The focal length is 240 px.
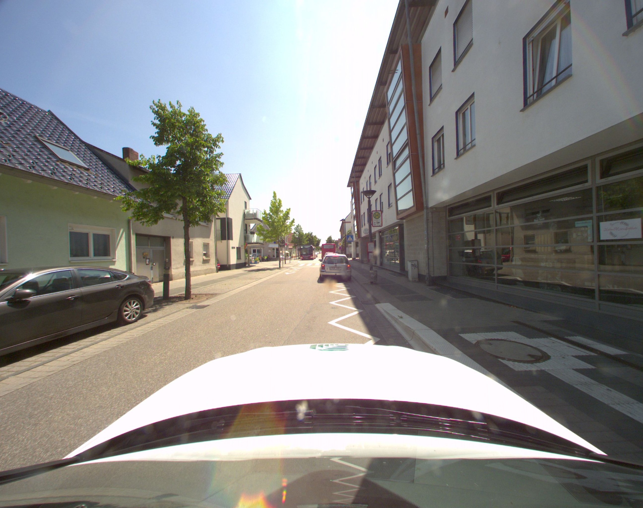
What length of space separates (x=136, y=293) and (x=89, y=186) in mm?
5972

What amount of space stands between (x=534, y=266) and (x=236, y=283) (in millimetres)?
12411

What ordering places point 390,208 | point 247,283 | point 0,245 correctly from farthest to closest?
point 390,208 > point 247,283 > point 0,245

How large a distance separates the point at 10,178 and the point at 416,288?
13.8 meters

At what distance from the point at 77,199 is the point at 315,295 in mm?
9972

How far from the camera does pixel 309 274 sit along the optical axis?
17029 mm

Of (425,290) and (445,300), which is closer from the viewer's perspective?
(445,300)

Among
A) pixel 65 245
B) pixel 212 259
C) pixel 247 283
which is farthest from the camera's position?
pixel 212 259

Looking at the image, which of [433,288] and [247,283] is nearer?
[433,288]

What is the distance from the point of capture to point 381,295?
330 inches

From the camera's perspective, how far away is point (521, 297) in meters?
6.16

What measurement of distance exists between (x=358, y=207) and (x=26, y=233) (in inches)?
1049

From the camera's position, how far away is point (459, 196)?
26.6 feet

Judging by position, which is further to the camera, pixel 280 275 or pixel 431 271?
pixel 280 275

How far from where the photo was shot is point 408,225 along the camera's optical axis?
1244 cm

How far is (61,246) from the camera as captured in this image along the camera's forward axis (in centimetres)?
873

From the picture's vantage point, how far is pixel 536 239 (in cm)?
636

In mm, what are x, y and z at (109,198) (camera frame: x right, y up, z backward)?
(-8878, 2171, -9857)

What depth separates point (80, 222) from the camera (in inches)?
370

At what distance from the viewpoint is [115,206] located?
36.3ft

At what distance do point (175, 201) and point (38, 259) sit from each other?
16.1 ft

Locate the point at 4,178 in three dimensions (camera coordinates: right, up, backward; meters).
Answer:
(-9.63, 2.18, -7.22)

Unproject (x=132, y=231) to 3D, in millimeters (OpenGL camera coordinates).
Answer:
(-9705, 1066, -12074)
